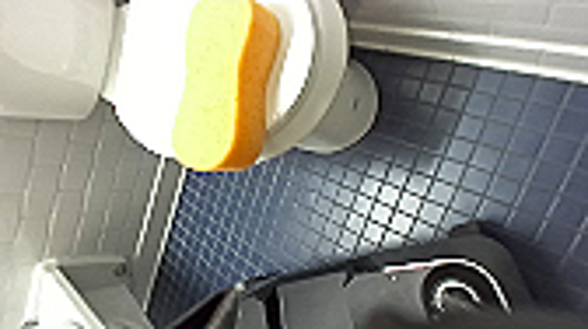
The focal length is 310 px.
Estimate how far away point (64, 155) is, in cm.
88.6
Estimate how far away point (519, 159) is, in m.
0.615
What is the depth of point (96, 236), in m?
1.048
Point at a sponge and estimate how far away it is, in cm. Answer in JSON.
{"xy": [232, 29], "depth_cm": 37.3}
